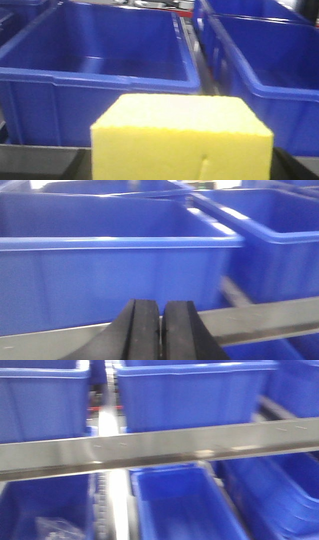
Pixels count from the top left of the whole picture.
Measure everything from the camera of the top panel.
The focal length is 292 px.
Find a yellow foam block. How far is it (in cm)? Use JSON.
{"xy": [183, 176], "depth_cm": 8.4}
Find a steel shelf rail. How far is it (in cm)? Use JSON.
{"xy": [26, 163], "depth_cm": 53.5}
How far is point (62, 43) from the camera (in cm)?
88.4
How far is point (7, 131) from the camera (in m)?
0.556
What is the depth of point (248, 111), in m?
0.097
